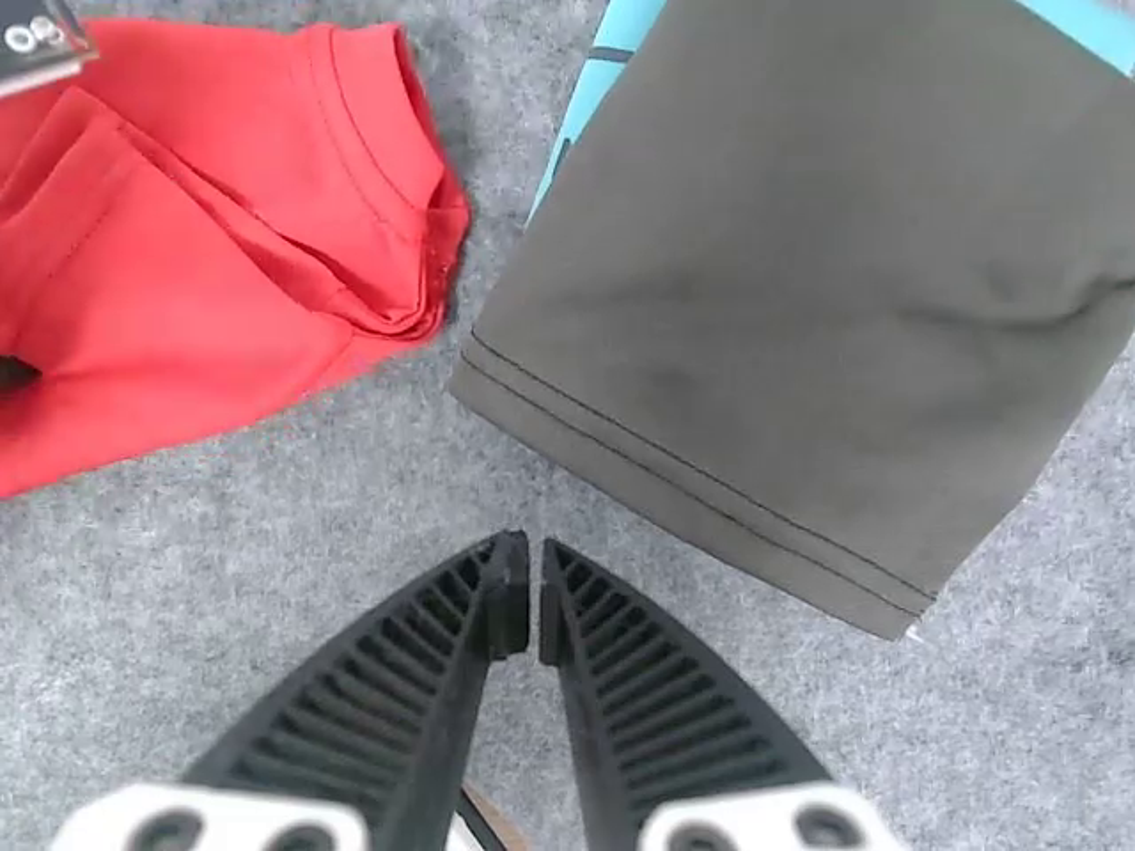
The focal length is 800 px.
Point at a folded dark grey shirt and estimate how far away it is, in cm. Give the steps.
Location: (834, 286)
Opposite edges: (594, 115), (1078, 411)
Apparent span = √((1078 - 594)² + (411 - 115)²) = 567 px
Real span ≈ 15.6 cm
Distance = focal length × real span / apparent span = 800 × 15.6 / 567 = 22.0 cm
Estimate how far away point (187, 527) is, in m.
0.253
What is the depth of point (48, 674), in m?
0.249
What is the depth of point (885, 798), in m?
0.294
